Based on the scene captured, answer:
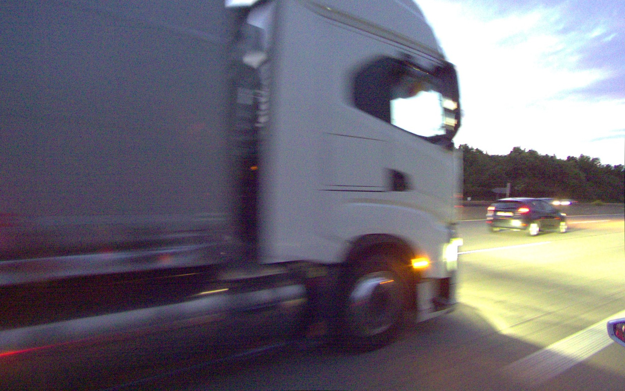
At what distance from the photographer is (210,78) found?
2.14 metres

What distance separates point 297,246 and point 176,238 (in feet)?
2.97

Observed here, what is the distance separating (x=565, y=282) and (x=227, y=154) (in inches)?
252

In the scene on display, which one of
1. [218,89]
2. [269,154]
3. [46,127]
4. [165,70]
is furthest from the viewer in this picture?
[269,154]

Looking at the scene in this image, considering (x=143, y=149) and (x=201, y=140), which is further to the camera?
(x=201, y=140)

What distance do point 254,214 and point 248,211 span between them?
5 cm

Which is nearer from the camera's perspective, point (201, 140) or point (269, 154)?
point (201, 140)

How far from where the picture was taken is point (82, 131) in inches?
72.1

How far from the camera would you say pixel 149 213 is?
2.00 m

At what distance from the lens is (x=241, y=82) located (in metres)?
2.26

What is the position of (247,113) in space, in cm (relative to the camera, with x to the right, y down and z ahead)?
(-49, -59, 232)

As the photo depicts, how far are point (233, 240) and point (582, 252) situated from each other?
10.4 meters

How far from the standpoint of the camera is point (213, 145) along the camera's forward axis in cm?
219

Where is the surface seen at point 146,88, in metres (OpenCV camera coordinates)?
(-1.04, -0.65, 1.98)

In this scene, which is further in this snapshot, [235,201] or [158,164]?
[235,201]

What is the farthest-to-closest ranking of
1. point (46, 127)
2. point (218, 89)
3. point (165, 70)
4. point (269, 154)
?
point (269, 154)
point (218, 89)
point (165, 70)
point (46, 127)

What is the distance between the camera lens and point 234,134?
7.44 ft

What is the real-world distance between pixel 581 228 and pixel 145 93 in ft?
66.2

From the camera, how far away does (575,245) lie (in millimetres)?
10251

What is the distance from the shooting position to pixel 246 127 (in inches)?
91.0

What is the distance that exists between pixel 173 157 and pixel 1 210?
0.87 meters

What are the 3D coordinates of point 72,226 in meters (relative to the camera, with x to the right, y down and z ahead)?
(-1.35, 0.15, 1.79)

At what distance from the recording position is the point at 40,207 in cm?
173
